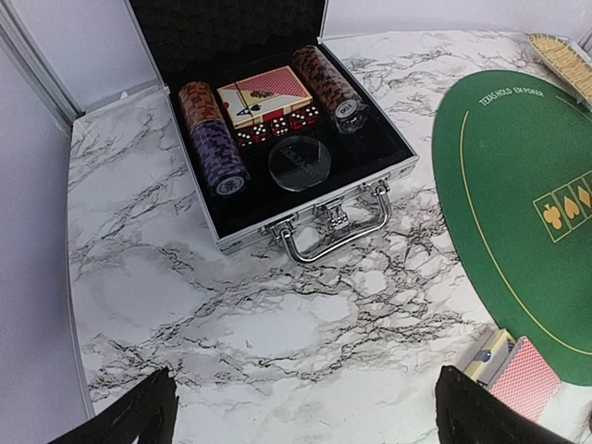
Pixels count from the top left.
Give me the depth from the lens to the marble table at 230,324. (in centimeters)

About 25.5 cm

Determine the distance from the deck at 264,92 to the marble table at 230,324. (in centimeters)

About 24.1 cm

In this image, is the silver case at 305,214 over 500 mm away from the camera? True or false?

False

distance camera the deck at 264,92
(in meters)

About 0.320 m

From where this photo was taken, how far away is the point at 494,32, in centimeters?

About 45.0 cm

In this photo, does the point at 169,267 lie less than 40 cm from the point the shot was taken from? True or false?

True

